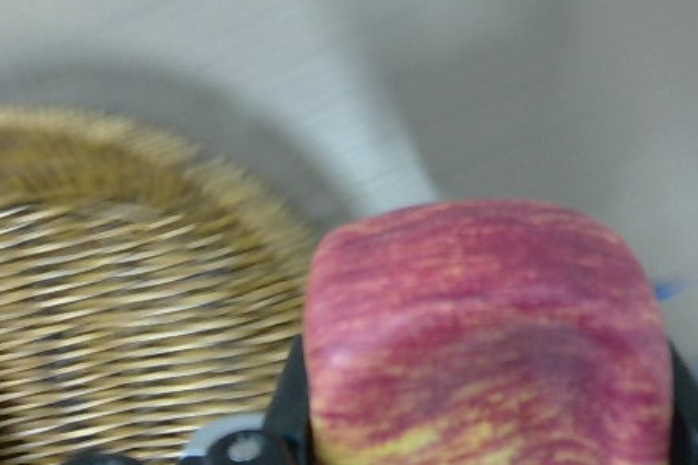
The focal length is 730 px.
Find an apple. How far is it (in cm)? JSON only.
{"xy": [489, 371], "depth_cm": 11.6}
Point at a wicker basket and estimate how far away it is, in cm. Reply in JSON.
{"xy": [101, 280], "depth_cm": 26.0}
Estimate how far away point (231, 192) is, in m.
0.234
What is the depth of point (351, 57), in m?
0.259
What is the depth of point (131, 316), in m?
0.261
